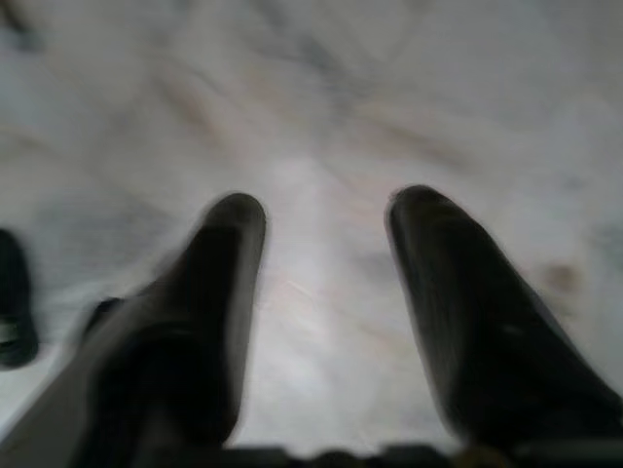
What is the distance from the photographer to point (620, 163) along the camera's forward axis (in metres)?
0.87

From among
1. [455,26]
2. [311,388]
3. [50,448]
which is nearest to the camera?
[50,448]

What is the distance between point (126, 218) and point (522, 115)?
799 mm

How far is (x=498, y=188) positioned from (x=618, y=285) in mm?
367

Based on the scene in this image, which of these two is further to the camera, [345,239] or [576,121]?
[576,121]

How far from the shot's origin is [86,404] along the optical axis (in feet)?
0.23

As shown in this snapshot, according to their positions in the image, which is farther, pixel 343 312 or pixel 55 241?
pixel 343 312

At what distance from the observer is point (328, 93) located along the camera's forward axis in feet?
2.19

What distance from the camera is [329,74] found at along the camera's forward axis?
67.1cm

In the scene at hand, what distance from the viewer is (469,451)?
6.3 cm

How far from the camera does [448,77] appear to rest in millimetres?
807

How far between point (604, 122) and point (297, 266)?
0.76 meters

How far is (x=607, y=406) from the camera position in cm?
6.4

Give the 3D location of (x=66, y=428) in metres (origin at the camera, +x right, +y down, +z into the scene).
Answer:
(-0.041, 0.033, 0.065)

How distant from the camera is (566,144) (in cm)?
84.9

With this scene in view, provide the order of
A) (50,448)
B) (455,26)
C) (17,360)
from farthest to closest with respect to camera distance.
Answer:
(455,26), (17,360), (50,448)

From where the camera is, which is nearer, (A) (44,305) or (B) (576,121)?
(A) (44,305)

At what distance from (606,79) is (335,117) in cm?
65.9

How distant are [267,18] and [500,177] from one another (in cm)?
55.3

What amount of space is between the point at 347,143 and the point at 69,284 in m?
0.49

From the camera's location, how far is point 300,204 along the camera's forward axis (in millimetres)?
648

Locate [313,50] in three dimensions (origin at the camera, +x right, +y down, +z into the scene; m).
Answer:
(0.004, -0.299, 0.657)

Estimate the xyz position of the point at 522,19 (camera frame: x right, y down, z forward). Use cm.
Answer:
(45.1, -44.9, 84.0)
